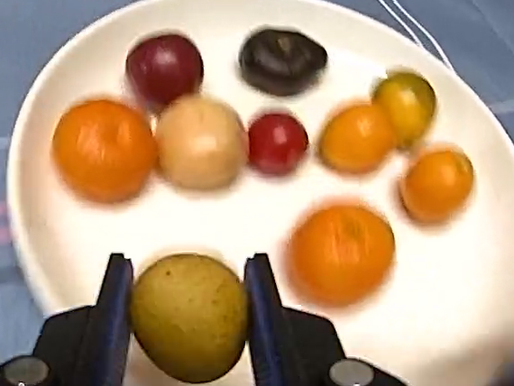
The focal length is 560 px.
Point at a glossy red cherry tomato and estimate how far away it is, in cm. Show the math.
Pixel: (278, 142)
Opposite edges: (279, 112), (279, 175)
Span in pixels = 175 - 112 = 63 px
Physical span ≈ 2.9 cm
Distance from the camera = focal length · physical span / span in pixels = 560 · 2.9 / 63 = 25.8 cm
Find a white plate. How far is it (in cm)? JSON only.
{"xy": [454, 313], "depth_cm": 22.4}
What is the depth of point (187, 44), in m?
0.27
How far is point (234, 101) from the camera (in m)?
0.30
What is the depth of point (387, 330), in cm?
21.9
